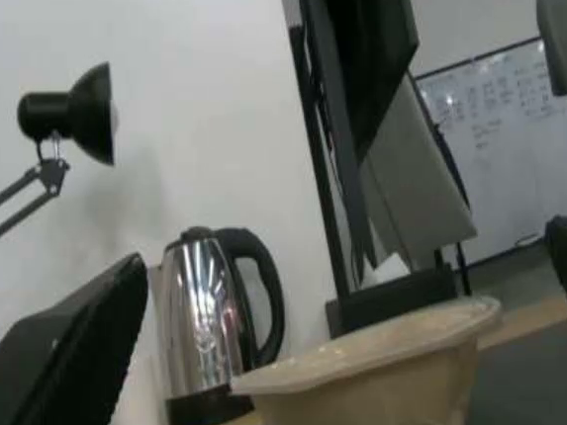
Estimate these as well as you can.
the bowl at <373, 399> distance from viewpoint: 264 mm.
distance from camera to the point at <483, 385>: 454 mm.
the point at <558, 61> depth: 1343 mm.
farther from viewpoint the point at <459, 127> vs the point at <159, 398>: The point at <459, 127>.
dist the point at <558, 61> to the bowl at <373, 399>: 1373 mm.
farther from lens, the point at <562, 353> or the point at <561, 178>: The point at <561, 178>.
